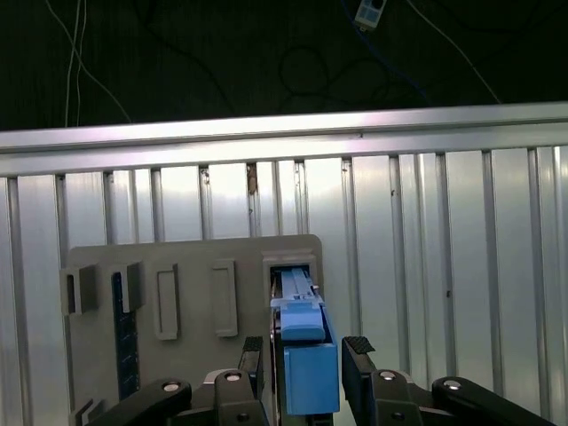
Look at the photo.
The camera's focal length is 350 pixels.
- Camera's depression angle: 89°
